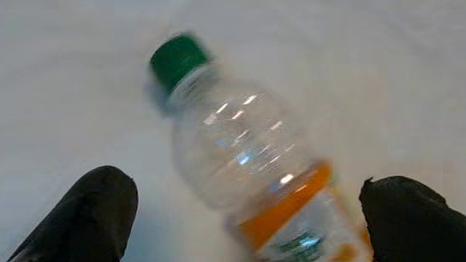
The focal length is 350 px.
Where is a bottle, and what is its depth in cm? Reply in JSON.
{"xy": [243, 155], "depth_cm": 18.8}
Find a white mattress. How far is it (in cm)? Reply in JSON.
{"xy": [376, 44], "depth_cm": 25.7}
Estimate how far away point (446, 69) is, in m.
0.278
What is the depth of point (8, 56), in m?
0.168
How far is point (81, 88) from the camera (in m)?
0.174
